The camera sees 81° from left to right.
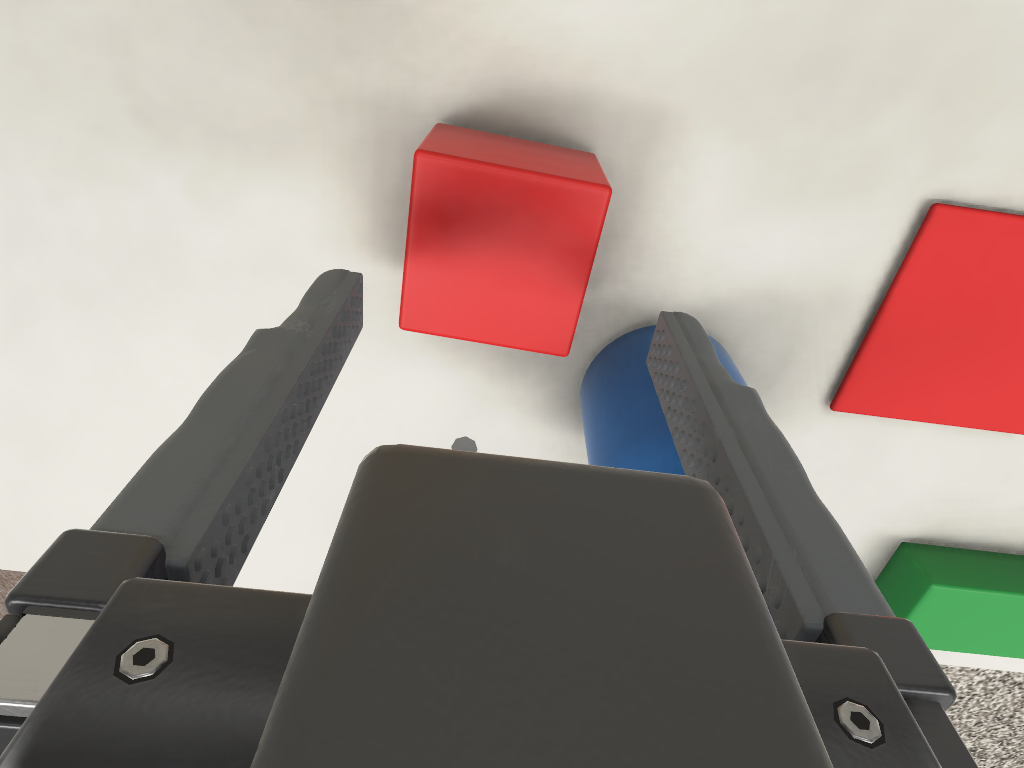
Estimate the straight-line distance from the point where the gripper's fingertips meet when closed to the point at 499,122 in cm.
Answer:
9.0

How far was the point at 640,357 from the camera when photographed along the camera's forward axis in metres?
0.235

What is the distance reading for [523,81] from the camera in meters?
0.208

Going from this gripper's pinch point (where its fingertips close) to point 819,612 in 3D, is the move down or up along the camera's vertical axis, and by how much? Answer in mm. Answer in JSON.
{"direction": "down", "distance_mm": 50}

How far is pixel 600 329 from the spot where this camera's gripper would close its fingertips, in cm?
9.9

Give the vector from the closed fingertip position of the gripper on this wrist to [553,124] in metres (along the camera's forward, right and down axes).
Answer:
(0.048, 0.016, -0.075)

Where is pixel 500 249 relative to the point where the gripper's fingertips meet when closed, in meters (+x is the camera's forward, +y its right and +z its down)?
(0.021, -0.003, -0.024)

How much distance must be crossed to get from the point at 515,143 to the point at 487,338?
2.69 inches

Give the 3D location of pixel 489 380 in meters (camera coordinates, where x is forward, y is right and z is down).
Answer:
(0.274, -0.010, -0.002)

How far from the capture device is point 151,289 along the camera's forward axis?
0.253 metres

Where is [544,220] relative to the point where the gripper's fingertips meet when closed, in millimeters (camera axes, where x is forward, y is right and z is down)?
(16, 11, -32)

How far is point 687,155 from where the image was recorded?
8.68 inches

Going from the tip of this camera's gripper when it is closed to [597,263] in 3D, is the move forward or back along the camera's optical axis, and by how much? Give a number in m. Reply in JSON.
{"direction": "forward", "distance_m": 0.076}

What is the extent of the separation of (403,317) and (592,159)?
0.085 m

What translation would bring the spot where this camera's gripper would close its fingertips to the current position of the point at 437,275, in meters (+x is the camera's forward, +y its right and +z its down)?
(0.026, -0.023, -0.017)

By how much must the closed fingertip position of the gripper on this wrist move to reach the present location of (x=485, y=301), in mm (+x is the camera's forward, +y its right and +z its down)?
(31, -8, -9)

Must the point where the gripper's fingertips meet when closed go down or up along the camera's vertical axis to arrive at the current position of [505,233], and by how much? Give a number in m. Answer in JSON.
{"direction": "up", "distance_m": 0.028}

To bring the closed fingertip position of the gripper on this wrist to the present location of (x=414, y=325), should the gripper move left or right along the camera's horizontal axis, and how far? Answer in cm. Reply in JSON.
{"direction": "left", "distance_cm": 3.2}

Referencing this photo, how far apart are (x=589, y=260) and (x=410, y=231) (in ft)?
0.187

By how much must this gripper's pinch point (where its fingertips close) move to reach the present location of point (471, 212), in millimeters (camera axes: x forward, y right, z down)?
(15, -12, -34)
